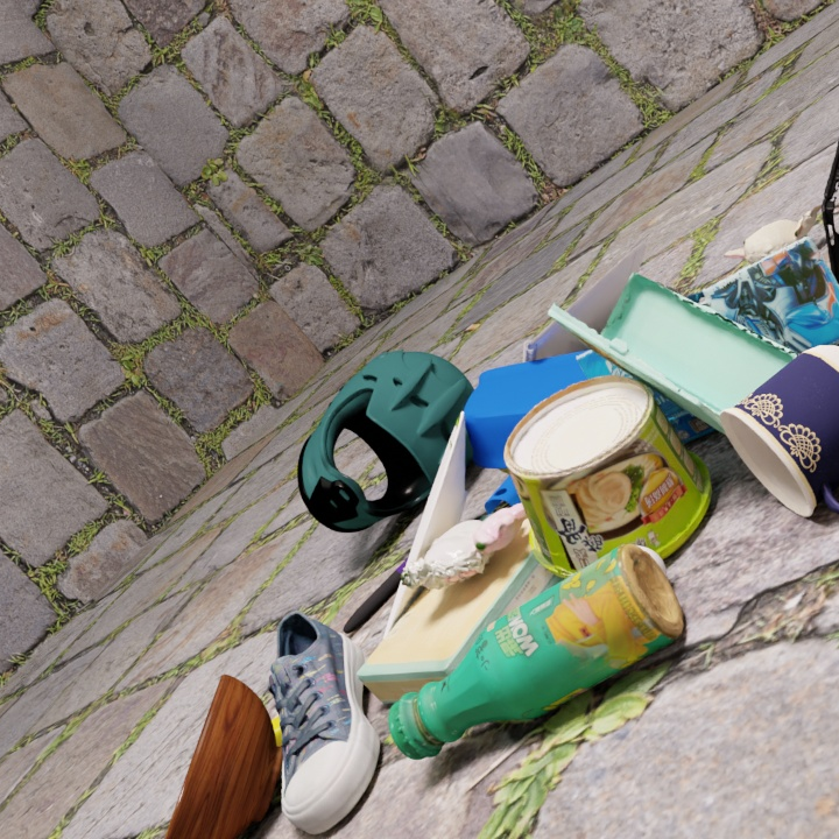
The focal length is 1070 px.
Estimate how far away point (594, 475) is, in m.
0.744
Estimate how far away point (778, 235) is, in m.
1.095
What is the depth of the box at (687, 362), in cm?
77.9
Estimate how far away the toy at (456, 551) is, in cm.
85.1
